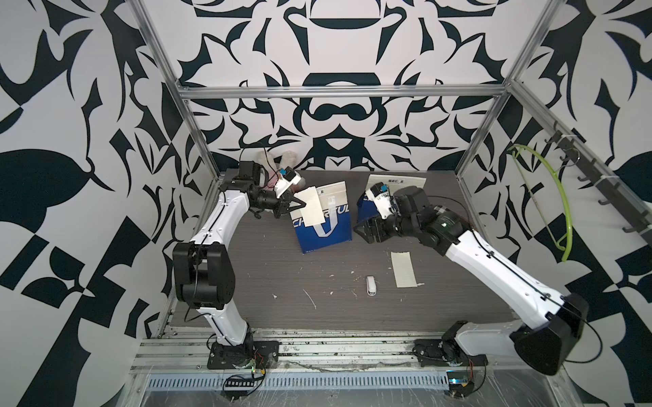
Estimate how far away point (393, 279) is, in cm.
90.9
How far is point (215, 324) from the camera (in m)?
0.553
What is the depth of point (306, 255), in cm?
95.7
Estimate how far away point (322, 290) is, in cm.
87.3
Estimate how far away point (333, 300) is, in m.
0.863
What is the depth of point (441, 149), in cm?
119.1
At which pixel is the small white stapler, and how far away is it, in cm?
(372, 289), 84.7 cm
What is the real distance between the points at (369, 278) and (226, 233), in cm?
52.8
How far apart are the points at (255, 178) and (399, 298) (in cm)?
60.6
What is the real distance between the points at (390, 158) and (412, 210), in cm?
70.1
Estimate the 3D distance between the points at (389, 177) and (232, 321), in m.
0.618
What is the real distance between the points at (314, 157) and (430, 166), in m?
0.563
